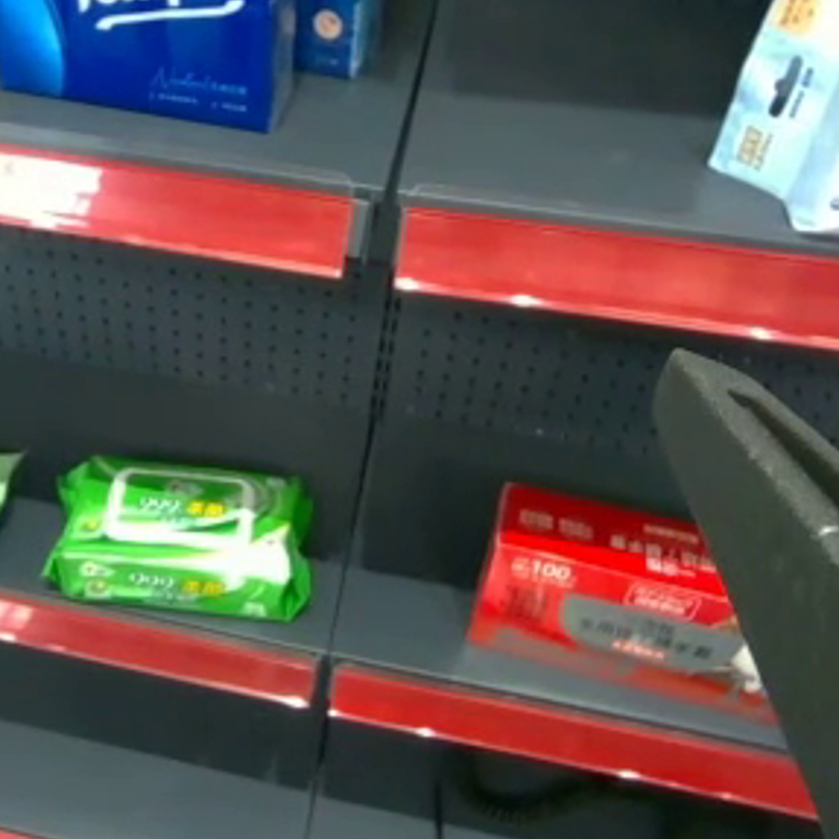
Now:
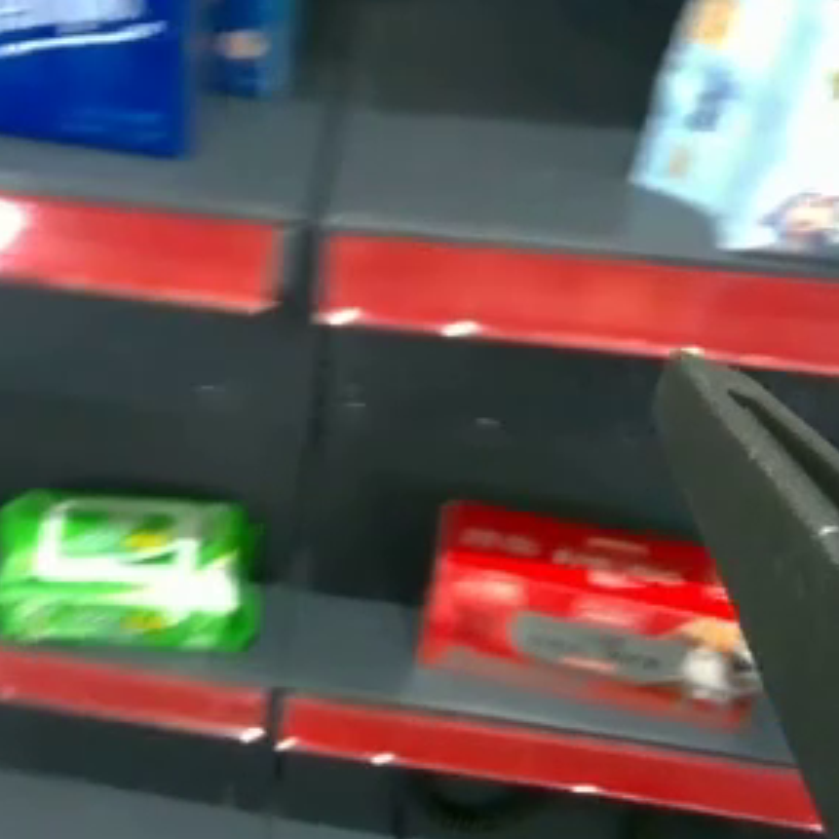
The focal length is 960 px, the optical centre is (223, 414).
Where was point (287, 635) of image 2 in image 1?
[340, 607]
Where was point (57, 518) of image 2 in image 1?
[120, 483]
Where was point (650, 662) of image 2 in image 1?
[701, 651]
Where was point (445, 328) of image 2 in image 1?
[510, 300]
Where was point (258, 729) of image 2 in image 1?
[306, 696]
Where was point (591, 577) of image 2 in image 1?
[647, 563]
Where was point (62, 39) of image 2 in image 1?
[157, 13]
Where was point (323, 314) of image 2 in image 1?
[388, 283]
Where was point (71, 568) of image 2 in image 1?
[133, 532]
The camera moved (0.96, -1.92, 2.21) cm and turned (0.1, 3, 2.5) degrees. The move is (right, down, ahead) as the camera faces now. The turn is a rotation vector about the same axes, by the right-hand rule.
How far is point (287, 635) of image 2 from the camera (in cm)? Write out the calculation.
Match in image 1: (340, 607)
Lens distortion: small
Corrected for the turn = (340, 607) rotated by (-0.1, -3, -2.5) degrees = (298, 604)
Parallax in y = 604 - 635 = -31 px
Pixels from centre = 604 - 414 = 190 px
Depth = (focal length * move down - pixels from centre * move ahead) / parallax = (960 * (-1.92) - 190 * 2.21) / (-31) = (-1843.2 - 419.9) / (-31) = -2263.1 / (-31) = 73.0 cm
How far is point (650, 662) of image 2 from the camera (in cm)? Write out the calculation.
Match in image 1: (701, 651)
Lens distortion: small
Corrected for the turn = (701, 651) rotated by (-0.1, -3, -2.5) degrees = (650, 627)
Parallax in y = 627 - 662 = -35 px
Pixels from centre = 627 - 414 = 213 px
Depth = (focal length * move down - pixels from centre * move ahead) / parallax = (960 * (-1.92) - 213 * 2.21) / (-35) = (-1843.2 - 470.73) / (-35) = -2313.93 / (-35) = 66.1 cm
